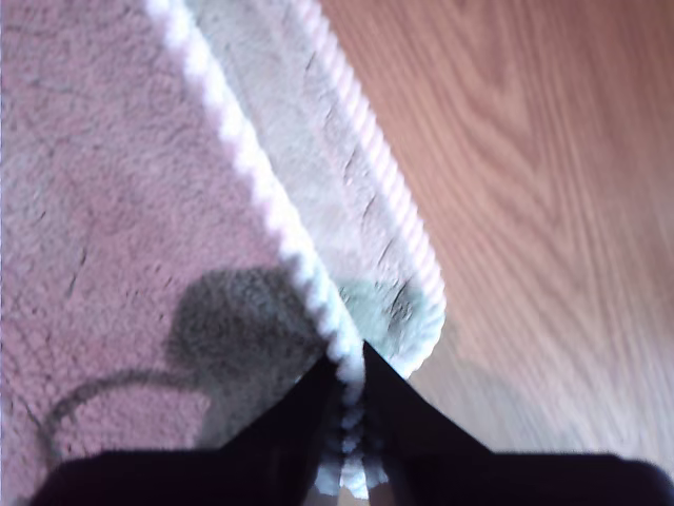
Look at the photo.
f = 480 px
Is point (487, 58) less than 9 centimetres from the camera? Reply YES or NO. NO.
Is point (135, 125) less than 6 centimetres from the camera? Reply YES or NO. NO.
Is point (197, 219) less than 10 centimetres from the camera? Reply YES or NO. NO.
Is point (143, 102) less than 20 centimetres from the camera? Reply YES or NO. YES.
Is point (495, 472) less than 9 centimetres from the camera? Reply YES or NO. YES.
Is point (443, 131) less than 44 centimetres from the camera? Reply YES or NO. YES.
